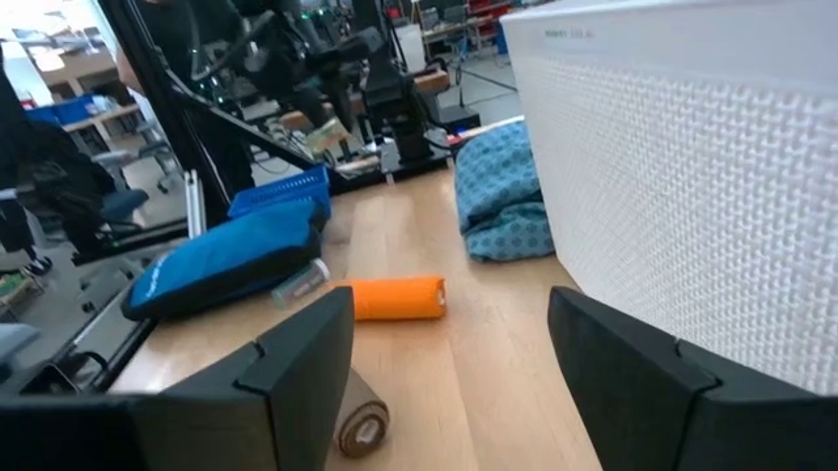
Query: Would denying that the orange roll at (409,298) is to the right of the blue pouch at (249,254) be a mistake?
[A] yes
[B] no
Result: A
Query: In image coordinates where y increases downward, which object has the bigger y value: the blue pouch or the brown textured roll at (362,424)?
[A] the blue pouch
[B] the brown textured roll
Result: B
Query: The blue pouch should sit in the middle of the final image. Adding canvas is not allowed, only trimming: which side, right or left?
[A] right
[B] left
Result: A
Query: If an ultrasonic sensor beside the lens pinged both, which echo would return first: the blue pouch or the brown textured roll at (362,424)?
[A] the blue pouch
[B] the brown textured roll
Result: B
